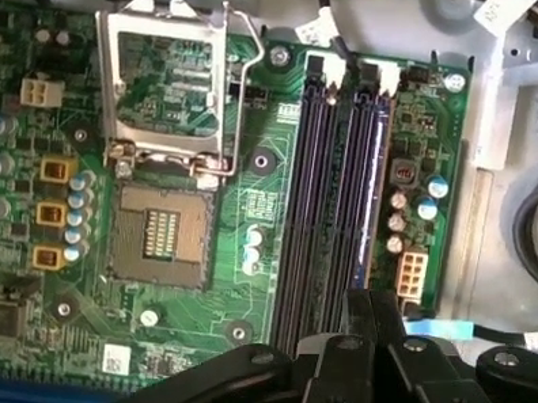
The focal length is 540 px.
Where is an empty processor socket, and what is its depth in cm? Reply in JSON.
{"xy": [162, 232], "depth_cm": 22.4}
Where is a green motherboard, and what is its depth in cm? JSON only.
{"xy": [19, 281], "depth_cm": 22.5}
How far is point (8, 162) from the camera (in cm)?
21.8
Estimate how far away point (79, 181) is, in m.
0.213
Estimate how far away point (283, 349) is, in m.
0.225
